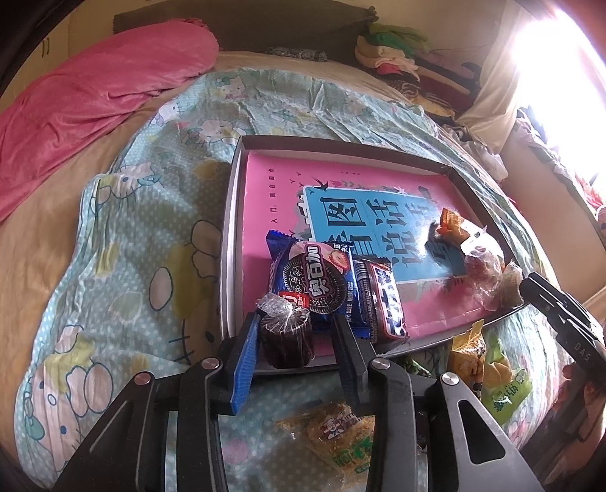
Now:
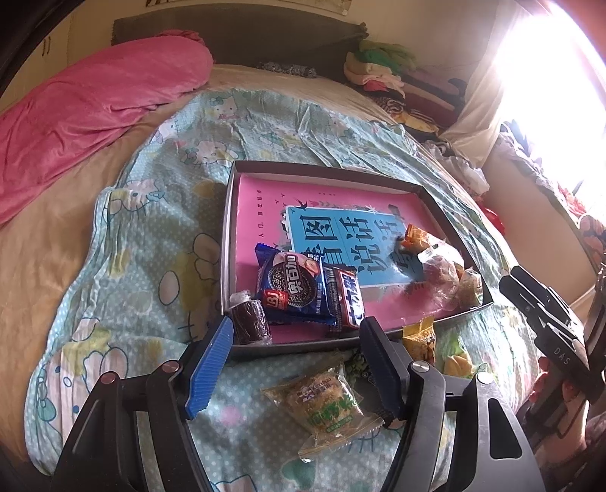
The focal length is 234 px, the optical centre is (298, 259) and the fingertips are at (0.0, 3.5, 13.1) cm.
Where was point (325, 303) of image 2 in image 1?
[357, 308]
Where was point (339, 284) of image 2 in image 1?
[373, 281]
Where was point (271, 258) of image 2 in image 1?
[287, 249]
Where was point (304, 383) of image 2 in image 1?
[330, 412]
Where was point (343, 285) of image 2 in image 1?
[377, 283]
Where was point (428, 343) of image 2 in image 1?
[478, 356]
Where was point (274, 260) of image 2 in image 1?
[291, 251]
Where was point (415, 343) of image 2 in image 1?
[464, 357]
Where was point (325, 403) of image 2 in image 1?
[356, 438]
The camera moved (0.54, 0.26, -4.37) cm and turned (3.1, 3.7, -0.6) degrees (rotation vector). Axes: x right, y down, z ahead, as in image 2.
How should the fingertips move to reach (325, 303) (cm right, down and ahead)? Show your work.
Same point in image 1: (357, 308)
Lens distortion: small
Without the rotation = (357, 308) rotated by (-3.1, -3.7, 0.6) degrees = (341, 321)
Disparity in y = 321 - 303 = 18 px
Pixels from centre = 321 - 259 = 62 px
Depth = (focal length × move down - pixels from centre × move ahead) / disparity = (234 × 0.26 - 62 × (-4.37)) / 18 = (60.84 - (-270.94)) / 18 = 331.78 / 18 = 18.4 cm
Right of the camera = (x - centre x) × depth / focal length = (325 - 298) × 18.4 / 234 = 2.1 cm
Down from the camera = (y - centre y) × depth / focal length = (303 - 259) × 18.4 / 234 = 3.5 cm
From the fingertips = (right, down, depth) - fingertips = (2.1, 3.5, 18.4) - (0.0, 3.5, 13.1) = (2.1, 0.0, 5.3) cm
Would closing now pinch that exact spot? no
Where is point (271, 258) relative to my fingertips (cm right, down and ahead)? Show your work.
Same point in image 1: (287, 249)
Lens distortion: small
Without the rotation = (287, 249) rotated by (-3.1, -3.7, 0.6) degrees = (272, 261)
Disparity in y = 261 - 258 = 3 px, too small to triangulate
Estimated depth ≈ 19.4 cm
Right of the camera = (x - centre x) × depth / focal length = (271 - 298) × 19.4 / 234 = -2.2 cm
Down from the camera = (y - centre y) × depth / focal length = (258 - 259) × 19.4 / 234 = -0.1 cm
From the fingertips = (right, down, depth) - fingertips = (-2.2, -0.1, 19.4) - (0.0, 3.5, 13.1) = (-2.2, -3.6, 6.3) cm
Would closing now pinch that exact spot? no
